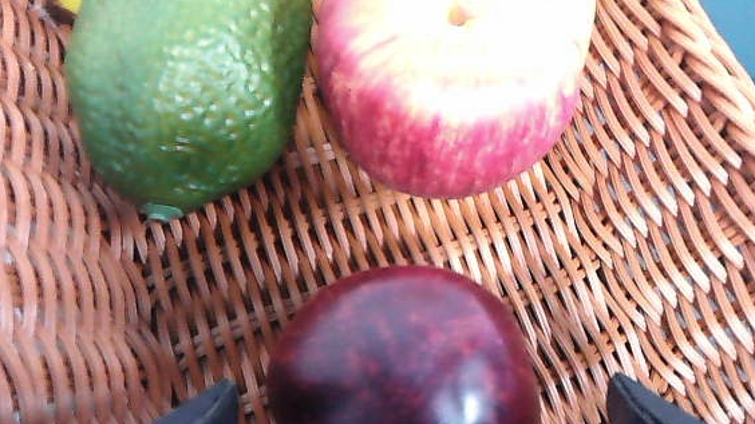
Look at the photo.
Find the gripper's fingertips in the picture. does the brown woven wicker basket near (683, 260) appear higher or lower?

higher

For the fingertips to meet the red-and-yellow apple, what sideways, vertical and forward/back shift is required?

0.2 in to the right, 2.5 in up, 1.3 in forward

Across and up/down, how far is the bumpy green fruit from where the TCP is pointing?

2.2 in to the left, 2.5 in up

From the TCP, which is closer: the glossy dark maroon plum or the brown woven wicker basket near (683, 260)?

the glossy dark maroon plum

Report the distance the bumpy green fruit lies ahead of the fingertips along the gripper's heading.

around 1.6 in

